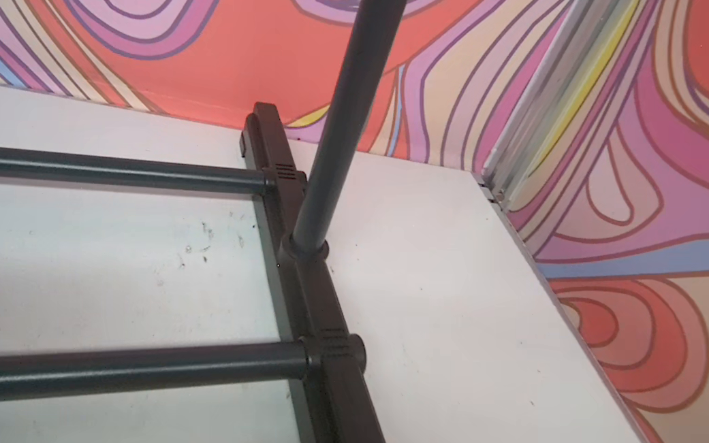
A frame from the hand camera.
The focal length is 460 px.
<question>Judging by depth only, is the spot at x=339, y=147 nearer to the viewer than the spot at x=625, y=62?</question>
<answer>yes</answer>
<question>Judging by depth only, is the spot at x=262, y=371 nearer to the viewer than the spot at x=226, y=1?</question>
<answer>yes</answer>
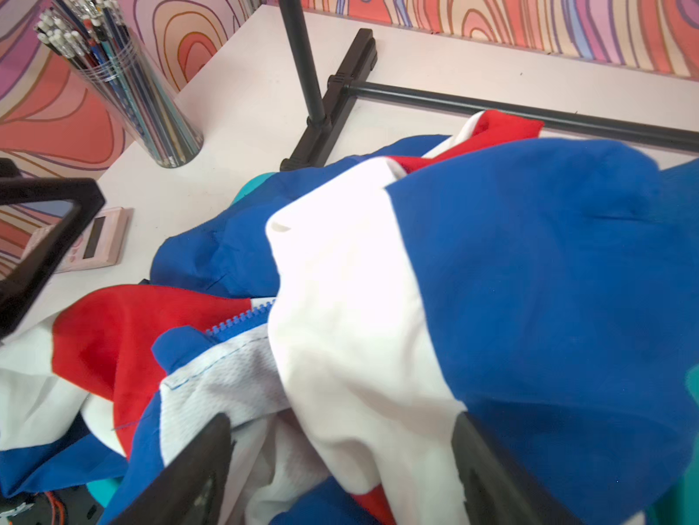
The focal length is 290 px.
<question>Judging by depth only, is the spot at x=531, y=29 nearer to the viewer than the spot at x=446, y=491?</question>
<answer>no</answer>
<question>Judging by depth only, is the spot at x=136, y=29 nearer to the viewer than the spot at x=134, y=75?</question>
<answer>no</answer>
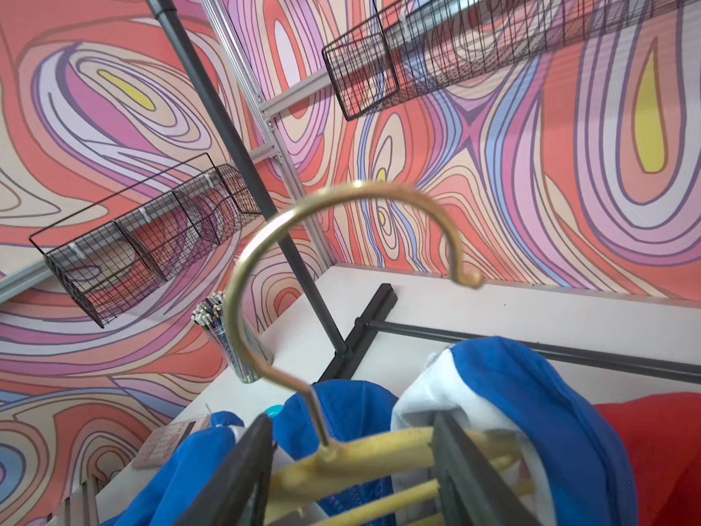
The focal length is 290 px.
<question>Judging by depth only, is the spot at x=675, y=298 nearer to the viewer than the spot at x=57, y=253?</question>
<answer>yes</answer>
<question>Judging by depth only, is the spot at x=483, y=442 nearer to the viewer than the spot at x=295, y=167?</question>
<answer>yes</answer>
